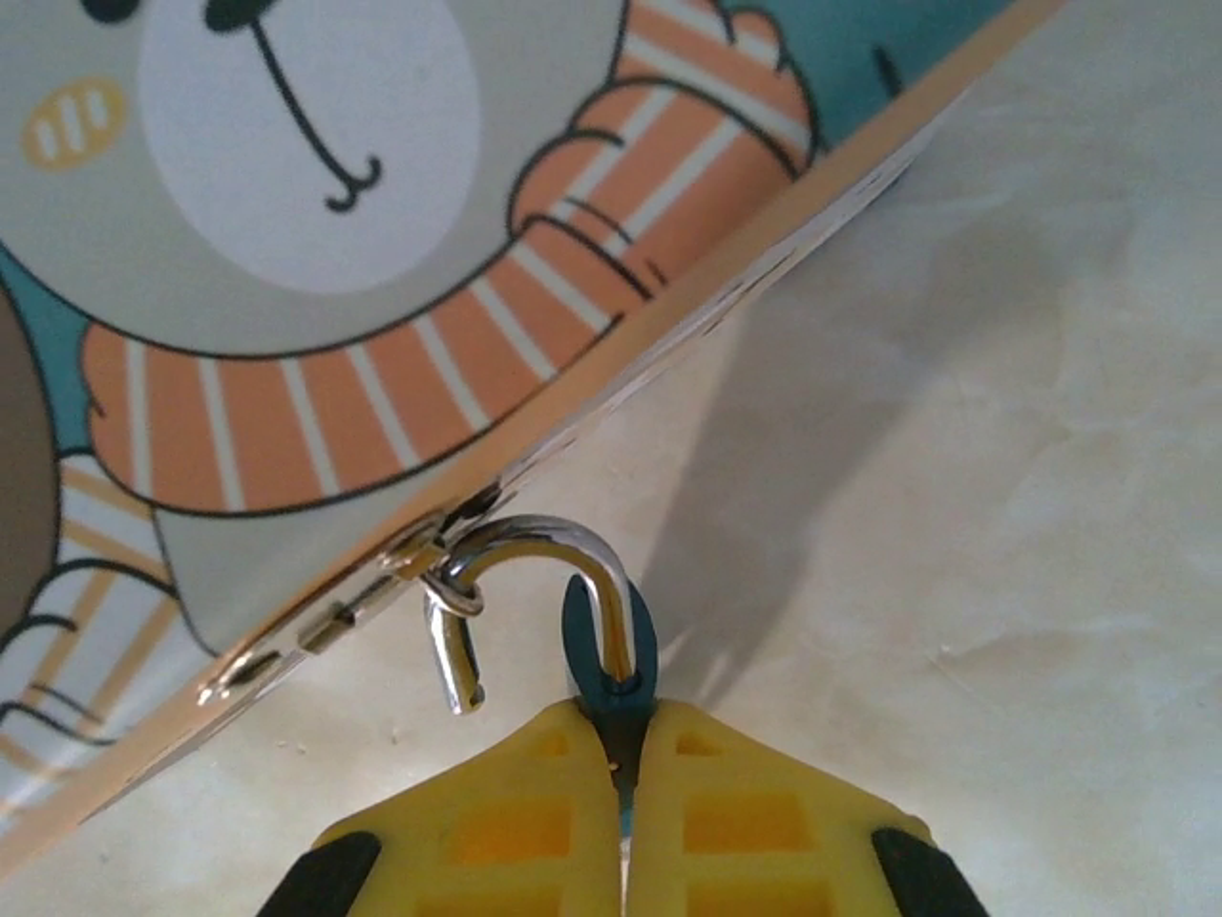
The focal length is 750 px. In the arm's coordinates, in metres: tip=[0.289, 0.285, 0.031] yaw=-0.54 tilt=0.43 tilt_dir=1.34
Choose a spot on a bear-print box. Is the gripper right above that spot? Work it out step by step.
Bear-print box: at (382, 287)
Going straight down, the gripper lands at: (636, 687)
Offset right in the image ~ -0.007 m
Offset up in the image ~ 0.048 m
Image right, in the arm's axes = (cos(yaw), sin(yaw)) = (cos(-0.54), sin(-0.54)) = (0.858, -0.514)
Image up, in the arm's axes = (-sin(yaw), cos(yaw)) = (0.514, 0.858)
Move = offset right * image right + offset up * image up = -0.007 * (0.858, -0.514) + 0.048 * (0.514, 0.858) = (0.019, 0.045) m
New position = tip + move = (0.289, 0.285) + (0.019, 0.045) = (0.308, 0.330) m
Distance to move = sqrt(0.019**2 + 0.045**2) = 0.049 m
Lined up (within 0.02 m)? 0.049 >= 0.02, so no
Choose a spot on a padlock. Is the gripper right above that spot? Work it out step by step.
Padlock: at (611, 654)
Going straight down, the gripper lands at: (636, 687)
Offset right in the image ~ -0.001 m
Offset up in the image ~ 0.013 m
Image right, in the arm's axes = (cos(yaw), sin(yaw)) = (cos(-0.54), sin(-0.54)) = (0.858, -0.514)
Image up, in the arm's axes = (-sin(yaw), cos(yaw)) = (0.514, 0.858)
Move = offset right * image right + offset up * image up = -0.001 * (0.858, -0.514) + 0.013 * (0.514, 0.858) = (0.006, 0.012) m
New position = tip + move = (0.289, 0.285) + (0.006, 0.012) = (0.295, 0.297) m
Distance to move = sqrt(0.006**2 + 0.012**2) = 0.013 m
Lined up (within 0.02 m)? 0.013 < 0.02, so yes
